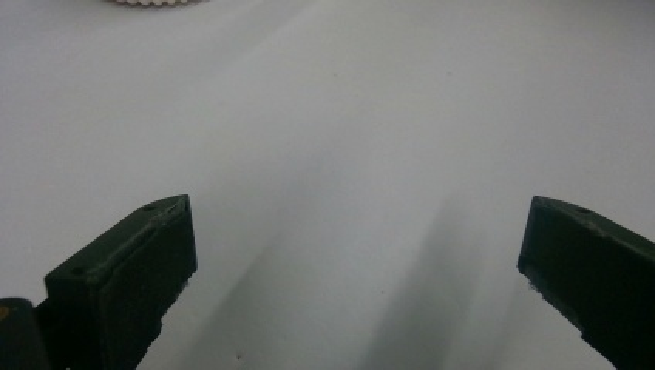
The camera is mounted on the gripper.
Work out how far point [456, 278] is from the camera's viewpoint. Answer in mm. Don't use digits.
one hundred twenty-four millimetres
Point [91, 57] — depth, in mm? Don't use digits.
one hundred seventy-one millimetres
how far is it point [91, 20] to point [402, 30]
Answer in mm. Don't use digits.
one hundred seventy-nine millimetres
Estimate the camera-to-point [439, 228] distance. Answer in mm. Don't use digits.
one hundred thirty-four millimetres
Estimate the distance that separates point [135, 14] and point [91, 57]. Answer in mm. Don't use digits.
forty millimetres
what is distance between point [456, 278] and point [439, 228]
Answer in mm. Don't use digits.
twenty millimetres
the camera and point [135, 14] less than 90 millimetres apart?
no
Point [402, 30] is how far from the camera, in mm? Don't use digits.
two hundred four millimetres
